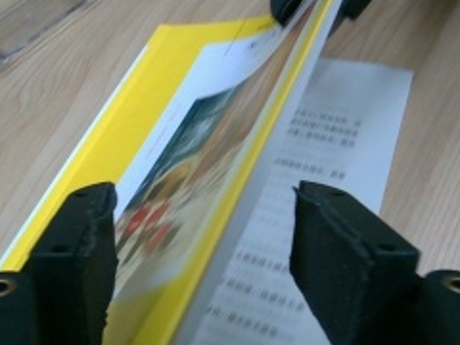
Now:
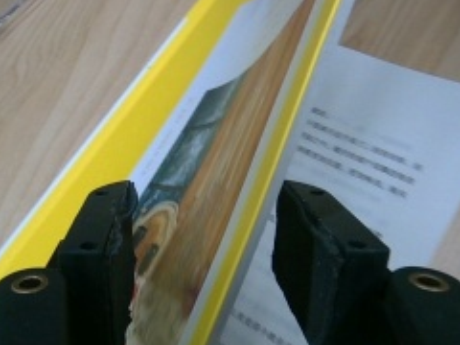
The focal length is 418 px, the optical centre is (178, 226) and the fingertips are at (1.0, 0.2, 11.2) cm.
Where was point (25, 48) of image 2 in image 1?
[29, 82]
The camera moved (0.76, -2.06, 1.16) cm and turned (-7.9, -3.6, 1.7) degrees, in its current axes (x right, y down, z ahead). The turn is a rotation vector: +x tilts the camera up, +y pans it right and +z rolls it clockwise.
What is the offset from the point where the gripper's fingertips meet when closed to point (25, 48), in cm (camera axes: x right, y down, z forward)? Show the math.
In image 1: (29, 82)
Lens distortion: small
Without the rotation = (29, 82) rotated by (7.9, 3.6, -1.7) degrees = (45, 22)
Shift in y = 22 − 48 = -26 px
Pixels from centre = 22 − 226 = -204 px
Depth = (focal length × move down − pixels from centre × move ahead) / shift = (418 × (-2.06) − (-204) × 1.16) / (-26) = (-861.08 − (-236.64)) / (-26) = -624.44 / (-26) = 24.0 cm
Right of the camera = (x − centre x) × depth / focal length = (25 − 178) × 24.0 / 418 = -8.8 cm
Down from the camera = (y − centre y) × depth / focal length = (48 − 226) × 24.0 / 418 = -10.2 cm
From the fingertips = (right, down, depth) − fingertips = (-8.8, -10.2, 24.0) − (1.0, 0.2, 11.2) = (-9.8, -10.4, 12.8) cm
Between the fingers? no
